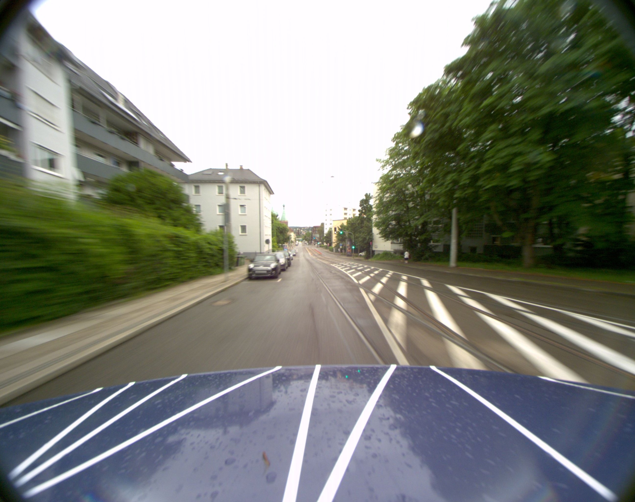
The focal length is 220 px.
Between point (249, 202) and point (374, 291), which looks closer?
point (374, 291)

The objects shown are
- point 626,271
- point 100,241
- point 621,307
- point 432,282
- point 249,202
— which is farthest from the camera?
point 249,202

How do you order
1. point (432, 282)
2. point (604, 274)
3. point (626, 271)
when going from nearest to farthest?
point (432, 282)
point (604, 274)
point (626, 271)

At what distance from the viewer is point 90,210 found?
6176 mm

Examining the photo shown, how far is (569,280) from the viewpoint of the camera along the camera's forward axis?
36.9 ft

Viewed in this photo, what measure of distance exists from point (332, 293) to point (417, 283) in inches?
200

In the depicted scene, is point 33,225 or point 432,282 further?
point 432,282

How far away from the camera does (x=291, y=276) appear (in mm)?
14533

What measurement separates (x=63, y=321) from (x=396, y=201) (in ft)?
85.3

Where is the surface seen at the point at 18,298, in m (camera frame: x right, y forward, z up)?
(-5.45, 4.05, -0.81)

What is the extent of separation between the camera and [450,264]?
21951mm

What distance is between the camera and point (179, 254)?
32.4 feet

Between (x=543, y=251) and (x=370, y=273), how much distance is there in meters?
24.1

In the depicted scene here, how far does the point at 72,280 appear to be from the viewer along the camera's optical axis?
5.05 meters

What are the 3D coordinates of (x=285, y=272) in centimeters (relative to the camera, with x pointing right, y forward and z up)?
(-248, 1682, -147)

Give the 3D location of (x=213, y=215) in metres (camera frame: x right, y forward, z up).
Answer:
(-17.04, 36.17, 6.11)

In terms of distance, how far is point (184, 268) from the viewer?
10.3m

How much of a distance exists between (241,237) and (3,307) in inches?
1334

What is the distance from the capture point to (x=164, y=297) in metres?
7.74

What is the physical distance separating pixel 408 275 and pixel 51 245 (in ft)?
52.3

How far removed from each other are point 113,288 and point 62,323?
1485 mm

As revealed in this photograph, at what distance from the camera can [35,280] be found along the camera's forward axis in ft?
14.4

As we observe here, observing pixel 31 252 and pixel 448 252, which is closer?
pixel 31 252
